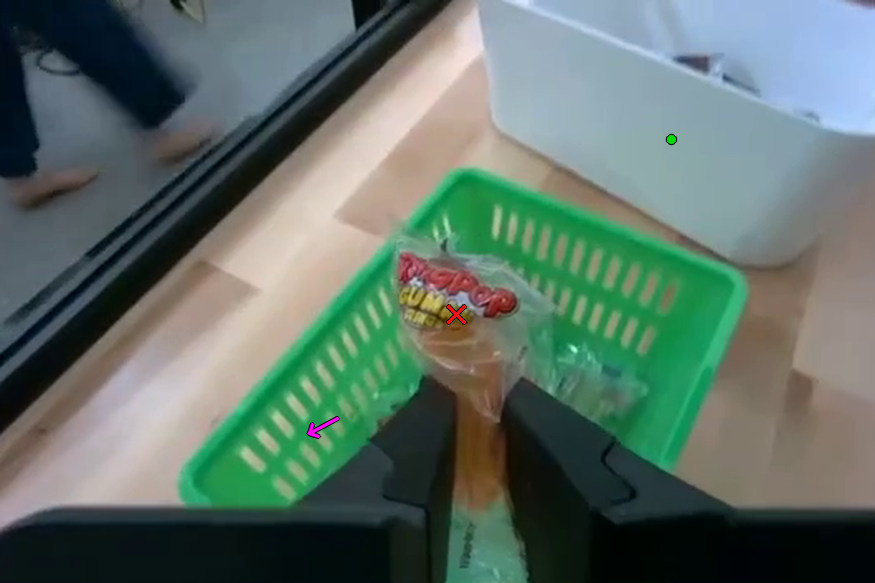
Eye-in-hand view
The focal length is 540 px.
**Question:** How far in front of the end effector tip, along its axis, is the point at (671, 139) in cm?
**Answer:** about 13.4 cm

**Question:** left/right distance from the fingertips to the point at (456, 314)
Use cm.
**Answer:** left: 0.5 cm

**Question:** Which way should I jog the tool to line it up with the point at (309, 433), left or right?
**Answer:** left

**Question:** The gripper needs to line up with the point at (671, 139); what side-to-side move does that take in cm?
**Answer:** right: 9.1 cm

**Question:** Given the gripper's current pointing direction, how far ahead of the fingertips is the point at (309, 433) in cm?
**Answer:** about 6.1 cm

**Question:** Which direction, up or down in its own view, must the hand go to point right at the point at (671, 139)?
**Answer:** up

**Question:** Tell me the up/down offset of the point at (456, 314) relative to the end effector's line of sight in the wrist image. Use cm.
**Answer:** up: 2.0 cm

